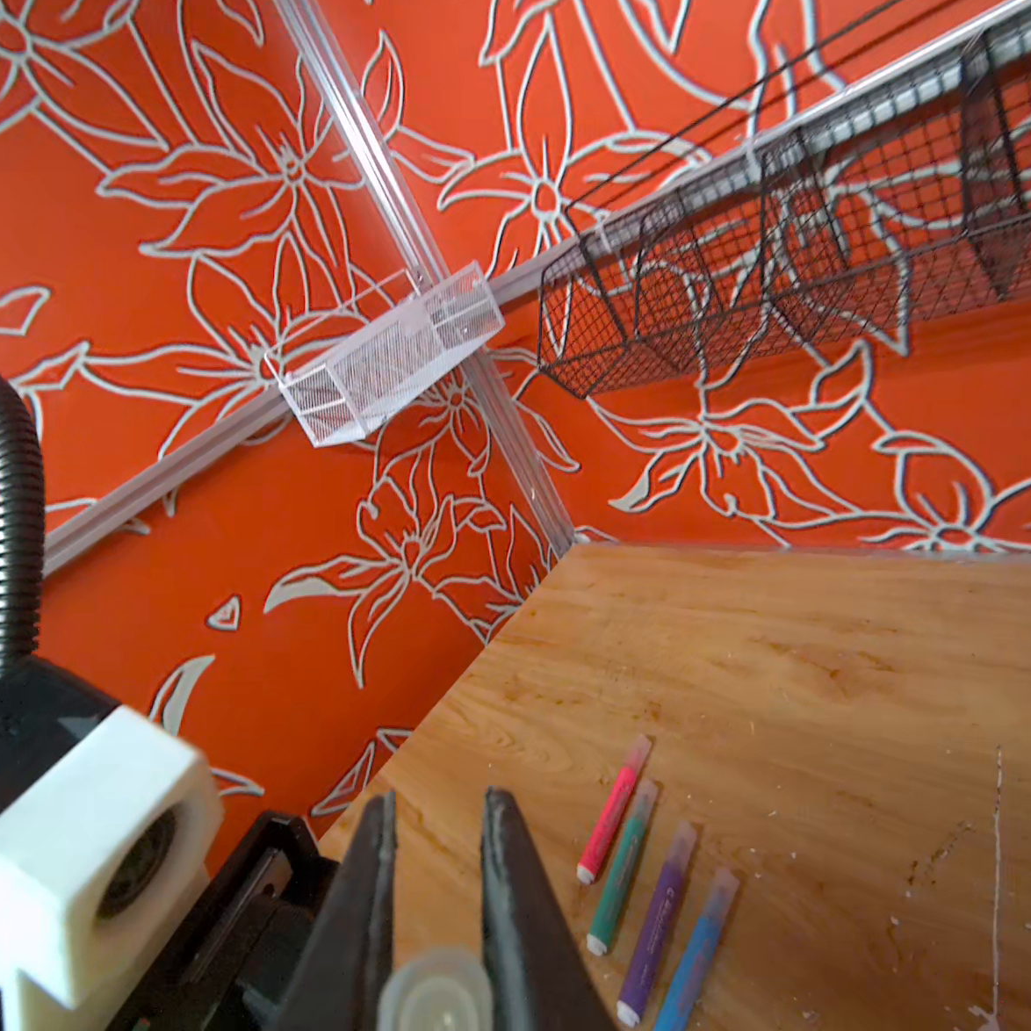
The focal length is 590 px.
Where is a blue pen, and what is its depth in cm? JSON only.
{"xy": [702, 948], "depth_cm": 39.3}
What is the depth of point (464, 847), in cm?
7.8
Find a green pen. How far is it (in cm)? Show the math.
Position in the image: (602, 933)
Edges: (596, 953), (652, 781)
Size in pixels = √((652 - 596)² + (953 - 781)²) = 181 px
True size ≈ 13.6 cm
Distance = focal length × true size / size in pixels = 590 × 13.6 / 181 = 44.3 cm
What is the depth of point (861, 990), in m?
0.34
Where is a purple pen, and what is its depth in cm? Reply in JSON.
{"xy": [673, 879], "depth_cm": 43.8}
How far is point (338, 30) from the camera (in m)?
0.76
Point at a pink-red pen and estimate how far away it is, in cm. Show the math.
Position in the image: (591, 864)
Edges: (583, 883), (643, 735)
Size in pixels = √((643 - 583)² + (883 - 735)²) = 160 px
True size ≈ 13.7 cm
Distance = focal length × true size / size in pixels = 590 × 13.7 / 160 = 50.5 cm
